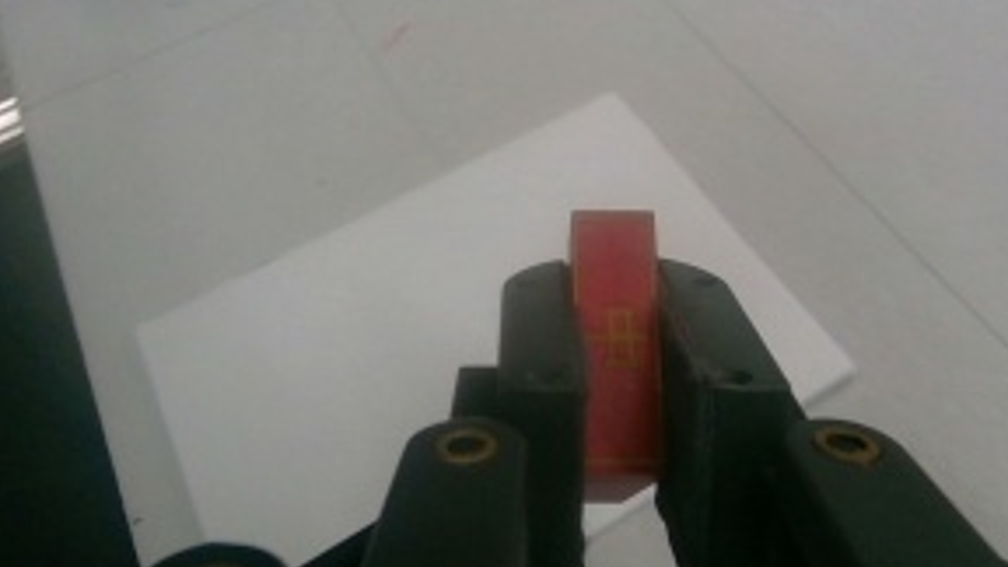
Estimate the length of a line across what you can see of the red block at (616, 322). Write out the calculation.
Physical size ≈ 3.8 cm
Edge pixels: (616, 211), (616, 498)
Apparent size = 498 - 211 = 287 px
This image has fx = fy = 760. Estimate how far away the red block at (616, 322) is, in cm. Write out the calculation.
Distance = focal length * physical size / apparent size = 760 * 3.8 / 287 = 10.1 cm
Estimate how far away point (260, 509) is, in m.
0.174
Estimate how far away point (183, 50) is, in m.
0.250
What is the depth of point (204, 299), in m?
0.202
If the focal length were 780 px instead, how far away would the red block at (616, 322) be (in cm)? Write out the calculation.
Distance = focal length * physical size / apparent size = 780 * 3.8 / 287 = 10.3 cm
